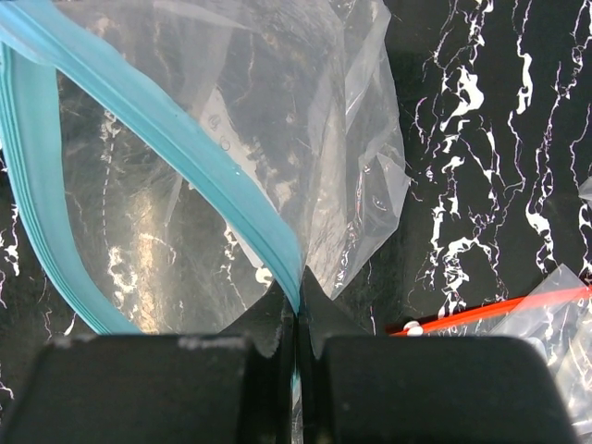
1. Give the depth of the point at x=217, y=409 relative to the camera. Tell me briefly.
The point at x=217, y=409 sits about 3.1 centimeters away.
2. Could you estimate how far the point at x=478, y=80 is from the camera? Tell me briefly.
About 32.0 centimeters from the camera.
3. the depth at the point at x=498, y=102? Tell me briefly.
32.4 centimeters, roughly.
4. What's the camera's distance to the point at x=530, y=18? Tell me briefly.
It's roughly 31.7 centimeters from the lens.
5. Where along the depth axis is the point at x=5, y=276, counting from the camera? Tell me briefly.
That's 31.2 centimeters.
6. What's the as-the-crow-flies distance from the point at x=5, y=276 to the point at x=498, y=102? Tell me briefly.
Around 46.3 centimeters, point to point.
